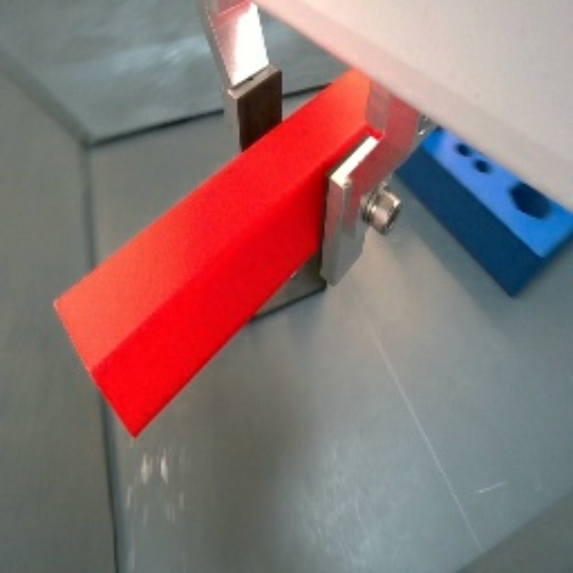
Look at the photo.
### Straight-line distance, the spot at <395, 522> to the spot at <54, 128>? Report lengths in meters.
0.502

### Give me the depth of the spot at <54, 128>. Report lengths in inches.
17.3

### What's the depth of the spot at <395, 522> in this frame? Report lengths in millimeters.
263

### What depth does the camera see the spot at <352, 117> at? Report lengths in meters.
0.140

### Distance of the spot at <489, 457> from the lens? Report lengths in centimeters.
28.8

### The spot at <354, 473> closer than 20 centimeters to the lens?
Nope

